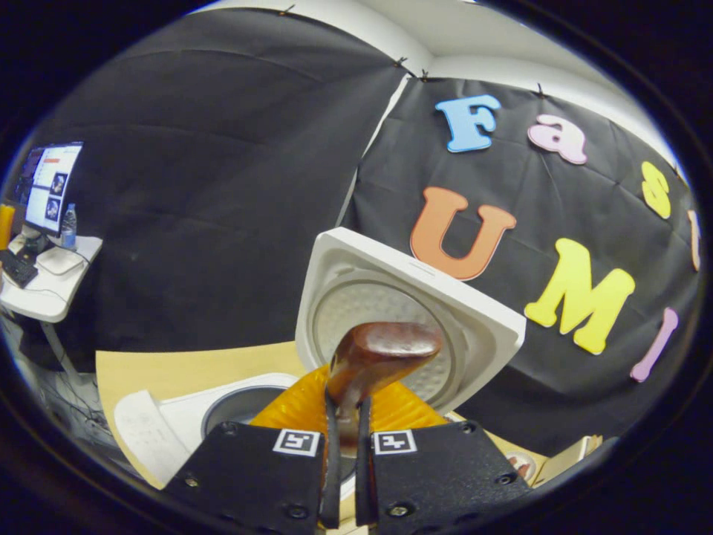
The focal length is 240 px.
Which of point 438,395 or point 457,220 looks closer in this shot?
point 438,395

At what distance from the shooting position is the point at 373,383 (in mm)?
78

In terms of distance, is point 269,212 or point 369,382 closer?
point 369,382

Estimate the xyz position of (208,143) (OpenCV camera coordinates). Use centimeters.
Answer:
(-53.8, -53.1, 64.7)

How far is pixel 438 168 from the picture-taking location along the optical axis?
732 mm

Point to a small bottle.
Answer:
(68, 224)

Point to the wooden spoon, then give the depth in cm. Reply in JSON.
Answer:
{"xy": [376, 355], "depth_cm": 6.8}

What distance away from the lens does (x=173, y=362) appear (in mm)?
359

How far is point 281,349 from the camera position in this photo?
57.1cm

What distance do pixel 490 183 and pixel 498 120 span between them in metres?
0.34

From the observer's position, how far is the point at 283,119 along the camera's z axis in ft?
2.44

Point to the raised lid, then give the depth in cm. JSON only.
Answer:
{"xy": [408, 313], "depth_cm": 20.4}

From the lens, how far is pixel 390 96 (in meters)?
0.76

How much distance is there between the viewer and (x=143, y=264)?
67.0cm

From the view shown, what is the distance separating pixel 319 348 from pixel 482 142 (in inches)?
34.61

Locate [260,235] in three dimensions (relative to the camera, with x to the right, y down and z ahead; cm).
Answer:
(-39.6, -15.4, 93.1)

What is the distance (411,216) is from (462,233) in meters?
0.18

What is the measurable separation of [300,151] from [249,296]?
0.72 metres

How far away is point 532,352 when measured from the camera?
54.5 cm
